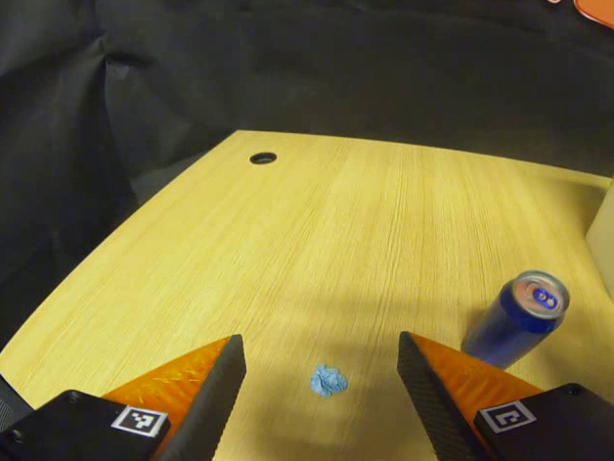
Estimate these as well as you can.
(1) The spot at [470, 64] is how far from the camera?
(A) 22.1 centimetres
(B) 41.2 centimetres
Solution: B
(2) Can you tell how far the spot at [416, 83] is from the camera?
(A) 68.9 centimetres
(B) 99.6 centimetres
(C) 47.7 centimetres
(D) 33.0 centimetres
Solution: C
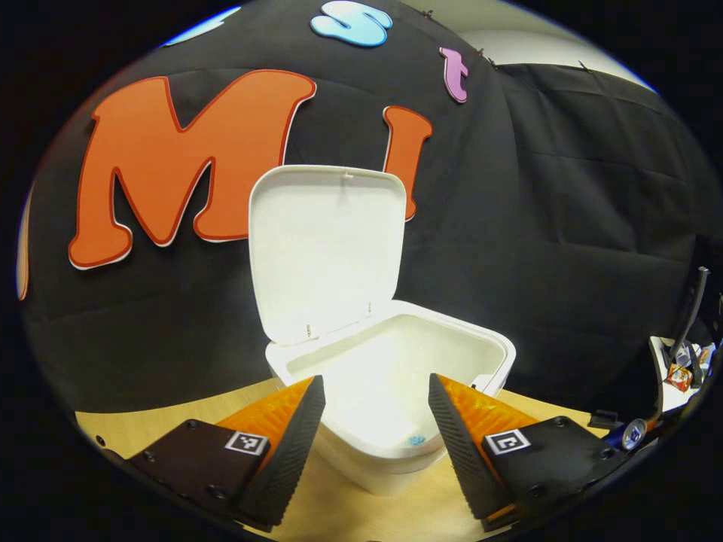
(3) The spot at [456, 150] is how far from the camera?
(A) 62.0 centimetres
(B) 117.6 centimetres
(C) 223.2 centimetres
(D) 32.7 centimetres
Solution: A
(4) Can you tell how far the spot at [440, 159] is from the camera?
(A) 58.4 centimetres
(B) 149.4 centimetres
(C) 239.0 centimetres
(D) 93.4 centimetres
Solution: A
